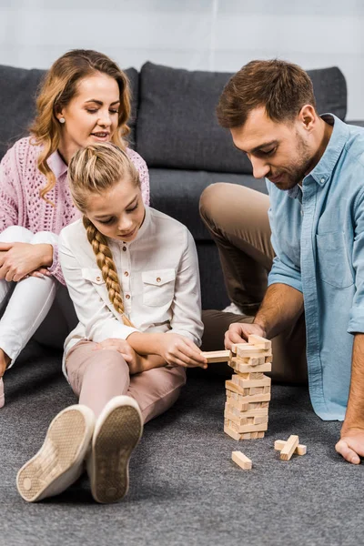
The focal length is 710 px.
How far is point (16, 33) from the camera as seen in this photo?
345 cm

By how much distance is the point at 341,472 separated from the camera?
1403 millimetres

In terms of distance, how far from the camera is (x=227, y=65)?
3574mm

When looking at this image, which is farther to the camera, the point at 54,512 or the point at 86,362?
the point at 86,362

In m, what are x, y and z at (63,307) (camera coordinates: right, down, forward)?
(-0.33, 0.10, 2.00)

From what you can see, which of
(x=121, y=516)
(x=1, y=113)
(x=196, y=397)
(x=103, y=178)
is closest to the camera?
(x=121, y=516)

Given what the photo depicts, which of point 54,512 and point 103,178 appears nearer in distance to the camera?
point 54,512

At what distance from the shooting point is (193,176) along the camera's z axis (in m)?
2.81

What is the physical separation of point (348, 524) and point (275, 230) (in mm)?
813

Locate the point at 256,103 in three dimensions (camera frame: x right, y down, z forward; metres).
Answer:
(0.16, -0.37, 1.55)

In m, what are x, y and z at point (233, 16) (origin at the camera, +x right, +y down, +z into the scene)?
(0.25, -1.26, 3.51)

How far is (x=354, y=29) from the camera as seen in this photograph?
11.5 feet

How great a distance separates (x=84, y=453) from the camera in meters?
1.17

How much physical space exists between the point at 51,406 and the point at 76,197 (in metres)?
0.54

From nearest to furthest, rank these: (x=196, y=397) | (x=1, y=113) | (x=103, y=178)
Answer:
(x=103, y=178) < (x=196, y=397) < (x=1, y=113)

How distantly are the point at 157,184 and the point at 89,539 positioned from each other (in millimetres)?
1687

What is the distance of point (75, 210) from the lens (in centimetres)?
201

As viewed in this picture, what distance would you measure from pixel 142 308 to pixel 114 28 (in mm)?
2168

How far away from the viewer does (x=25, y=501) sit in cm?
124

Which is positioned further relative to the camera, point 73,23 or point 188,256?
point 73,23

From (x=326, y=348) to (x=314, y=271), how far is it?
192 mm

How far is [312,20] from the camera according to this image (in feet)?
11.5

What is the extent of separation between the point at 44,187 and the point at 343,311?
899 millimetres
